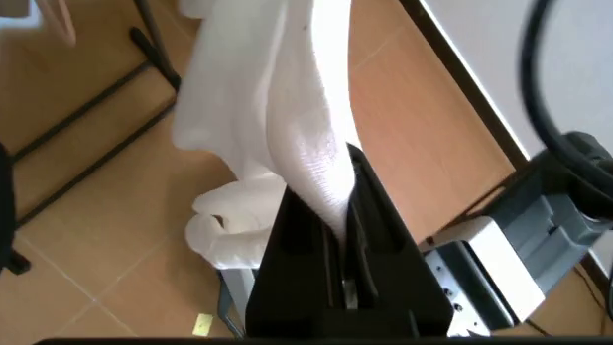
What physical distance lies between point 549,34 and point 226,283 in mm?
1311

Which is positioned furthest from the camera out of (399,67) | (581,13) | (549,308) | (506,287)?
(549,308)

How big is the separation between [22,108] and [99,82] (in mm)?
234

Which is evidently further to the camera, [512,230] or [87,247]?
[87,247]

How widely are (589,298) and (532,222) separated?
6.373 ft

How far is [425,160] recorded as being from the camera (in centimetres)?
142.3

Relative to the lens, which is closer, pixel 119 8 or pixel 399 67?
pixel 119 8

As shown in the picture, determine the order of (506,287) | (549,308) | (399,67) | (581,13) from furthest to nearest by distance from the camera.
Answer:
(549,308) → (399,67) → (581,13) → (506,287)

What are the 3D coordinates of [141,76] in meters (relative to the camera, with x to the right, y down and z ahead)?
(-0.569, -0.330, 1.109)

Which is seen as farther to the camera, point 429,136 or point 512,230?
point 429,136

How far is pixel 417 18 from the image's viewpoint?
4.641 feet

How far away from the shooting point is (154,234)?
1.125 m

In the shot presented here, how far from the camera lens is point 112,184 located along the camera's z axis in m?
1.087

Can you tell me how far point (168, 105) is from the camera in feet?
3.716

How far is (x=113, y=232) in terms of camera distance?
3.570 ft

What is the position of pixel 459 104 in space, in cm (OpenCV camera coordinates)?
(69.7, -31.1, 147.9)

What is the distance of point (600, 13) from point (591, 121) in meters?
0.386

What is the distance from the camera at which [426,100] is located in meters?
1.427

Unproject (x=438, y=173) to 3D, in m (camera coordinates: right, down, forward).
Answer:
(0.585, 0.006, 1.442)

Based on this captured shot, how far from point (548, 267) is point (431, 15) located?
1.225 meters

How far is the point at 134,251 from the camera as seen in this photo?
1.106 m

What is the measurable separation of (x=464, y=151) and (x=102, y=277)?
1527 millimetres

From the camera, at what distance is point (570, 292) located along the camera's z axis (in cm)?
174.4
